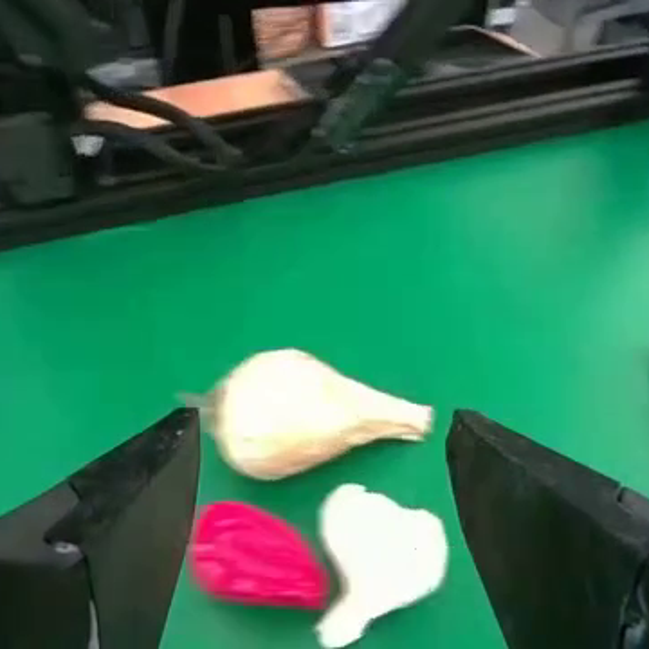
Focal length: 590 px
Prompt: If a laser pointer held at the white garlic bulb @ (383, 552) put its dot on the red-pink pepper @ (256, 552), in which direction across the image was it shining, right or left? Return JSON.
Response: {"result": "left"}

Prompt: If someone said the white garlic bulb @ (383, 552) is to the right of the red-pink pepper @ (256, 552) in this photo, would they be right? Return JSON.
Response: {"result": "yes"}

